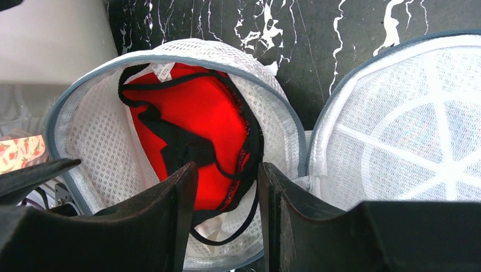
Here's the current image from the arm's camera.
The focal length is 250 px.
Right now, the bag near (403, 105) is 0.128 m from the gripper tips.
